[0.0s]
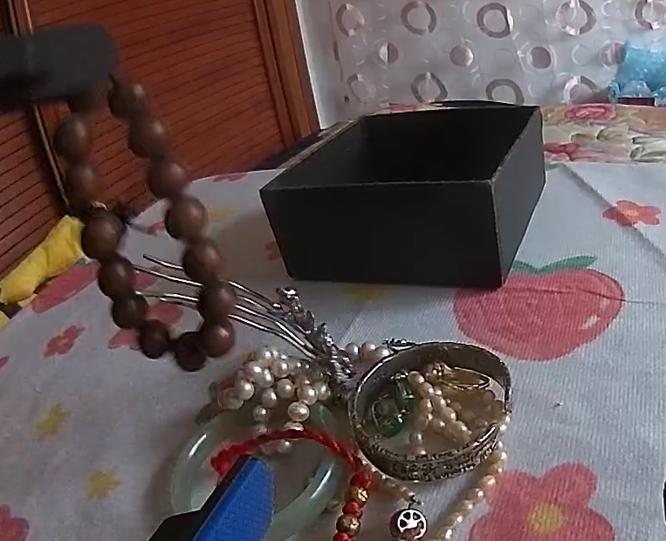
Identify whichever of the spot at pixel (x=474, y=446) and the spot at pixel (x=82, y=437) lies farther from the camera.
The spot at pixel (x=82, y=437)
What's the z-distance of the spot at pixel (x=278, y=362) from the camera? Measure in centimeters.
21.5 cm
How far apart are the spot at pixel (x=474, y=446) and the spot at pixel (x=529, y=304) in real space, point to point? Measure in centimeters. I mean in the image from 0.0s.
9.7 cm
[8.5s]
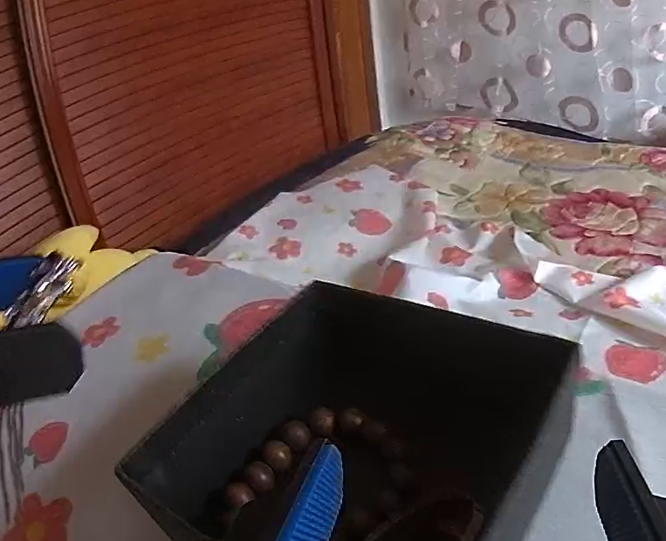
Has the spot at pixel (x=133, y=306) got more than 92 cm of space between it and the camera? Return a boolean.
False
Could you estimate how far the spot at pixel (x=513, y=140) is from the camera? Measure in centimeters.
125.6 cm
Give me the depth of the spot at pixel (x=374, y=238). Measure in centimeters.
93.2 cm
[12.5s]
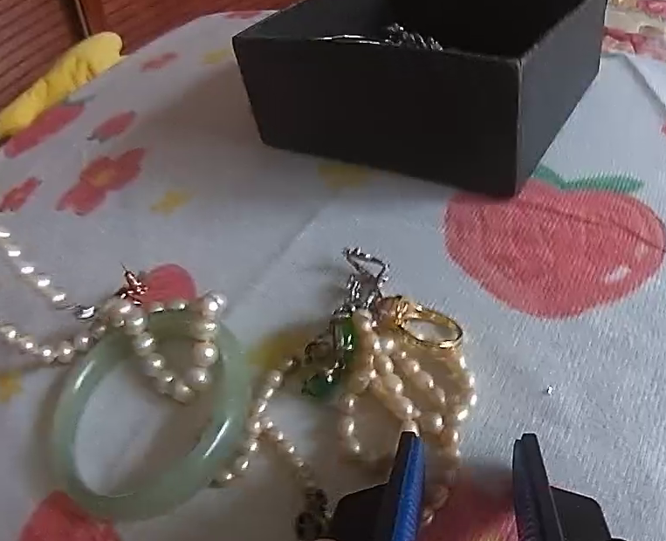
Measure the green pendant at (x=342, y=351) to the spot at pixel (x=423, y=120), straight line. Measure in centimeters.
9.1 cm
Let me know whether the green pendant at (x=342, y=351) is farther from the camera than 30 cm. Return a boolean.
False
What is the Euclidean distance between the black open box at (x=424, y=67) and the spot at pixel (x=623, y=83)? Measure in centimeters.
14.3 cm
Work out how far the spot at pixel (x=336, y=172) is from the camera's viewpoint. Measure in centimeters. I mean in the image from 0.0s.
34.2 cm
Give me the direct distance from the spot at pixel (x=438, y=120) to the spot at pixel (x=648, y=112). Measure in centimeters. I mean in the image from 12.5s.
11.9 cm
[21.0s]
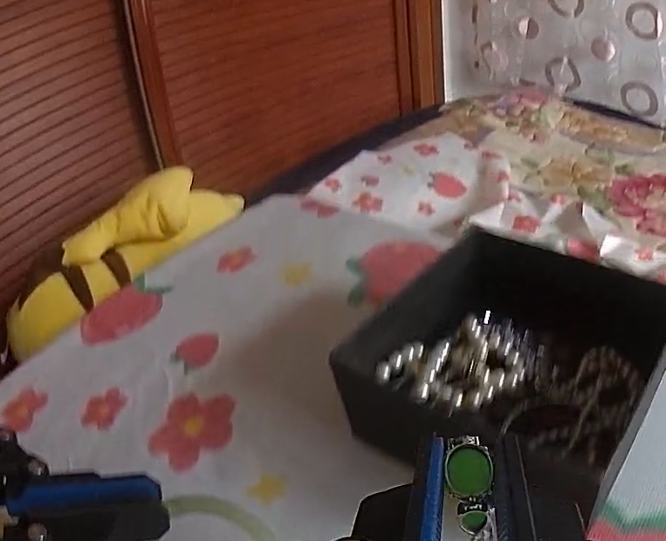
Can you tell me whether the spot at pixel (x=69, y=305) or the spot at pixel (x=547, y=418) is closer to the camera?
The spot at pixel (x=547, y=418)
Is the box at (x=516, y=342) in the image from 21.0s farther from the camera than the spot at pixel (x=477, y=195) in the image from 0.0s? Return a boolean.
True
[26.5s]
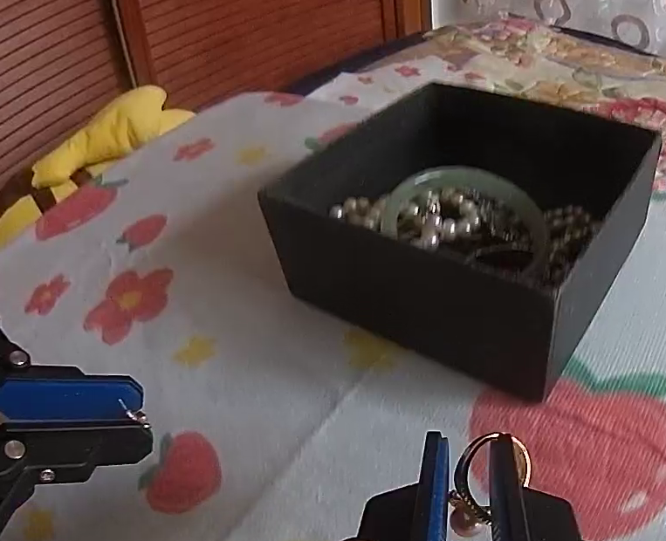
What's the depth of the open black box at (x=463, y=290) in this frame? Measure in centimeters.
16.4 cm
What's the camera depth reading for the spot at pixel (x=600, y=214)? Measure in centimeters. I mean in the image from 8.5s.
93.2 cm
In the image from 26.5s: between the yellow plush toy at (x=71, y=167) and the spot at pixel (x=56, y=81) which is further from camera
The spot at pixel (x=56, y=81)
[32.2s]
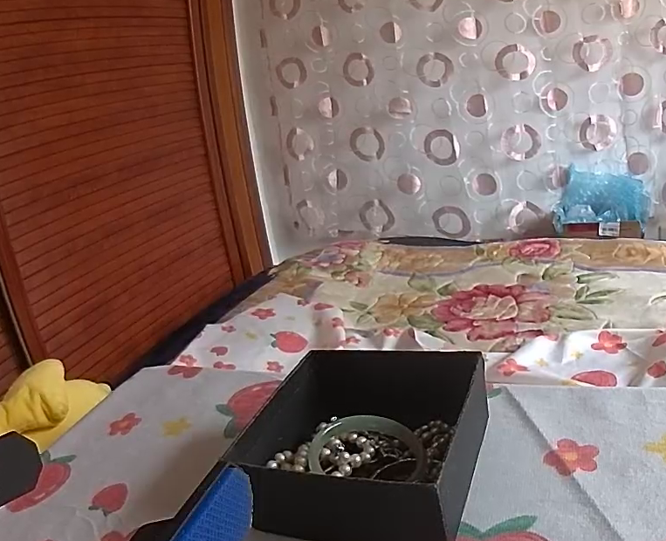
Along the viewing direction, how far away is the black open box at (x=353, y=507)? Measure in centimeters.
25.6 cm
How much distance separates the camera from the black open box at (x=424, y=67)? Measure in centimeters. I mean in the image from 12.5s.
16.9 cm
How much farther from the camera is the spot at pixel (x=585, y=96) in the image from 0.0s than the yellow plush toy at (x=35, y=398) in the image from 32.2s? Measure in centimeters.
124.6 cm
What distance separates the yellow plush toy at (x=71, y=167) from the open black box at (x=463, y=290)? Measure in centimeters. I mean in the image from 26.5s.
61.1 cm
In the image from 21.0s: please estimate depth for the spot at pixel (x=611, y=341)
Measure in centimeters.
25.4 cm
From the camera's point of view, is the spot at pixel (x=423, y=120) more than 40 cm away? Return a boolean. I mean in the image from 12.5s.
False
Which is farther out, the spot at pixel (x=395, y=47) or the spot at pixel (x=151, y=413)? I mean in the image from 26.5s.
The spot at pixel (x=395, y=47)
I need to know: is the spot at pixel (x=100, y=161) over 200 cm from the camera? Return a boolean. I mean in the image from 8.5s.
False
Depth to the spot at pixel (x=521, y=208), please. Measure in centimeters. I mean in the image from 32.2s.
206.0 cm
